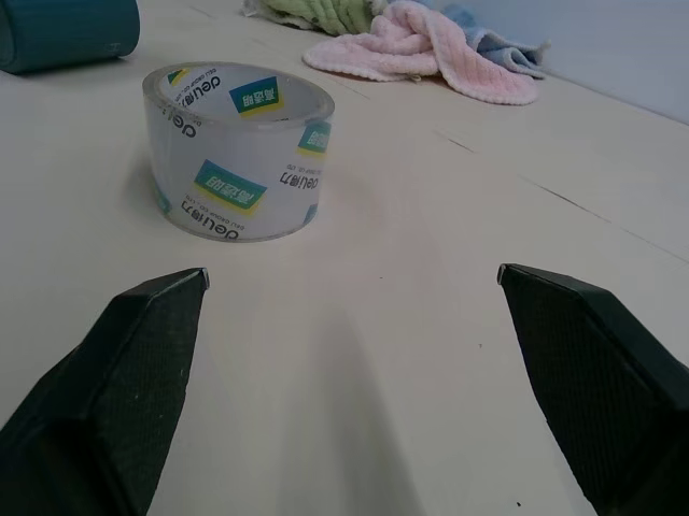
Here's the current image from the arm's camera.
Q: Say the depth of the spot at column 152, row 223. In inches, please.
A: Somewhere near 8.0 inches.
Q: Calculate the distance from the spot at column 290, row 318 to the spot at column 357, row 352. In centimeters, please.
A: The distance is about 3.0 centimeters.
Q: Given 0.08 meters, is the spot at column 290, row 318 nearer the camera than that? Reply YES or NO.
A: NO
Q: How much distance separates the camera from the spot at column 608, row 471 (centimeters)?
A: It's 6.4 centimeters away.
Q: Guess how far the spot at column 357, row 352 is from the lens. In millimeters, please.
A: Roughly 163 millimeters.
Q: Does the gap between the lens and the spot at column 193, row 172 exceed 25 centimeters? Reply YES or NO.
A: NO
